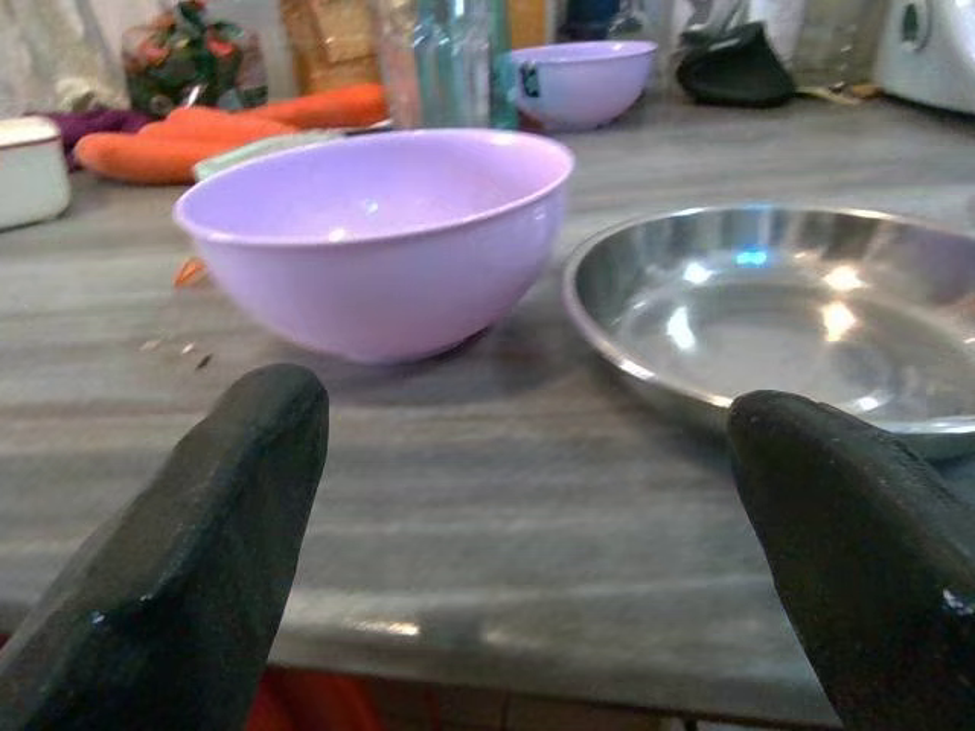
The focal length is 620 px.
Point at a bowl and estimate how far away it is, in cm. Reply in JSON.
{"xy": [378, 238], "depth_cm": 16.9}
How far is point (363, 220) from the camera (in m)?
0.285
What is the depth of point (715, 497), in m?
0.166
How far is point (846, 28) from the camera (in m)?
0.620
